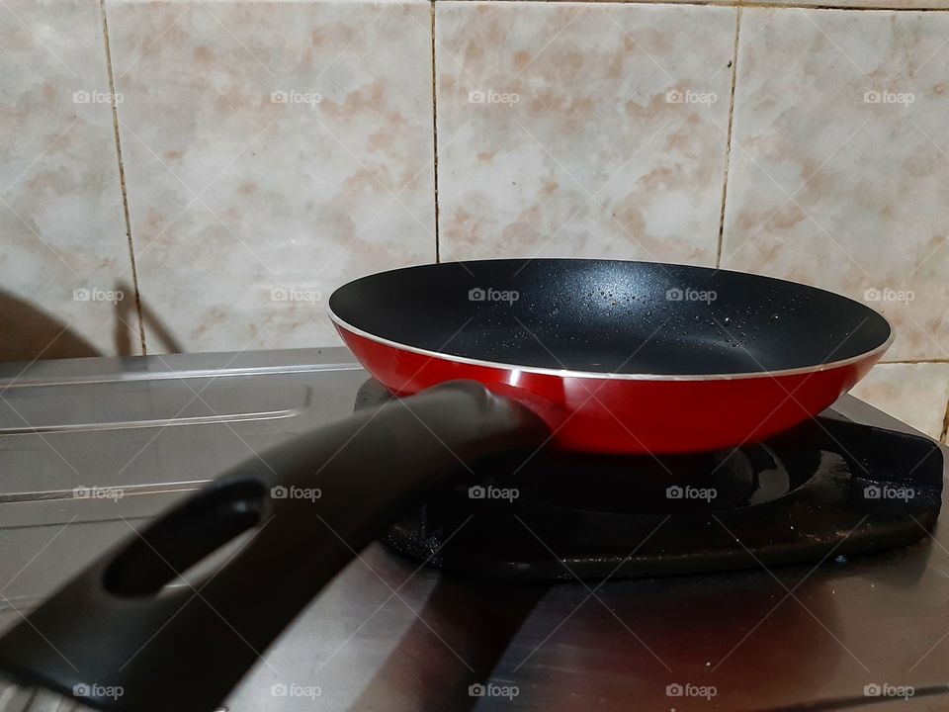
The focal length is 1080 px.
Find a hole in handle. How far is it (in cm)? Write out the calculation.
Location: (184, 538)
Endpoints: (107, 589), (263, 487)
Apparent size = √((263 - 107)² + (589 - 487)²) = 186 px
Actual size ≈ 4.6 cm
Depth = focal length · actual size / apparent size = 1080 · 4.6 / 186 = 26.7 cm
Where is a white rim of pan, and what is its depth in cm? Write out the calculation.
Location: (607, 377)
Endpoints: (330, 317), (880, 353)
Apparent size = √((880 - 330)² + (353 - 317)²) = 551 px
Actual size ≈ 18.6 cm
Depth = focal length · actual size / apparent size = 1080 · 18.6 / 551 = 36.5 cm
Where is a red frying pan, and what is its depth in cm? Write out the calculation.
Location: (618, 346)
Endpoints: (333, 318), (875, 362)
Apparent size = √((875 - 333)² + (362 - 318)²) = 544 px
Actual size ≈ 25.6 cm
Depth = focal length · actual size / apparent size = 1080 · 25.6 / 544 = 50.8 cm
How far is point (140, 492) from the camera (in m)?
0.435
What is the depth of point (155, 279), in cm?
60.3
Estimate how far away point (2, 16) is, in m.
0.547
